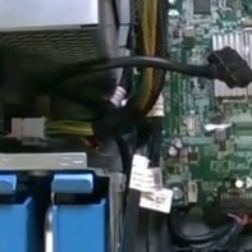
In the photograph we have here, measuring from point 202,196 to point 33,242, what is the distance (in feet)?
0.515

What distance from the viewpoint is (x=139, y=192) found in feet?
0.928

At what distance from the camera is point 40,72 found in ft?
0.948

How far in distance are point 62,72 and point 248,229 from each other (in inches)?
6.82

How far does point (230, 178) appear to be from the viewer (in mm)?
343

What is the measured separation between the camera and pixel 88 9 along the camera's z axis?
20.3cm

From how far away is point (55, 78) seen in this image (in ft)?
0.937

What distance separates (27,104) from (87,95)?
47mm

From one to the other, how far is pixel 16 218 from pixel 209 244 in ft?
0.522

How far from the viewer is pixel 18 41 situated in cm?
22.2

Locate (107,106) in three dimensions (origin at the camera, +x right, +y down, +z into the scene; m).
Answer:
(-0.013, -0.013, 0.343)

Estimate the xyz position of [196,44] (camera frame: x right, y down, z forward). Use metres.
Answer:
(0.048, -0.056, 0.350)

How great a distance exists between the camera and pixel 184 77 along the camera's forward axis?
0.349m

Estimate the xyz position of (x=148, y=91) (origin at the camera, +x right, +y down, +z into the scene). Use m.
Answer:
(0.012, -0.019, 0.274)

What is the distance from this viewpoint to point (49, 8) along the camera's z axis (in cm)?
20.3

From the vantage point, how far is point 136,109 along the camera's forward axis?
277 mm
